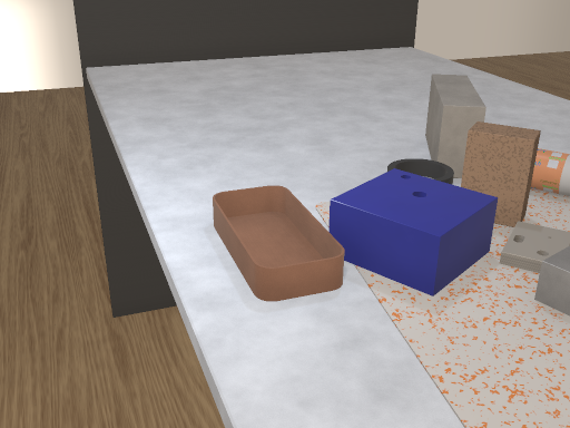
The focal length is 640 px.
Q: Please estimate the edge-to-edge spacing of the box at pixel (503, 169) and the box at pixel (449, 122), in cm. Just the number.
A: 10.1
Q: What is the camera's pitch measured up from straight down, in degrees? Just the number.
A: 65
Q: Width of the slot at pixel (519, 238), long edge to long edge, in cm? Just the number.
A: 1.1
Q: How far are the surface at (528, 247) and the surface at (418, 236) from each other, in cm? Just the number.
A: 16.4
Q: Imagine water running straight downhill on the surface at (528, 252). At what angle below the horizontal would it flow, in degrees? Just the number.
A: 2
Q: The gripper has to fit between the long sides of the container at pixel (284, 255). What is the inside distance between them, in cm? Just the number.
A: 9.6
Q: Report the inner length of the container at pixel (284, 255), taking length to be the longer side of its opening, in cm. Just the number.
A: 20.5
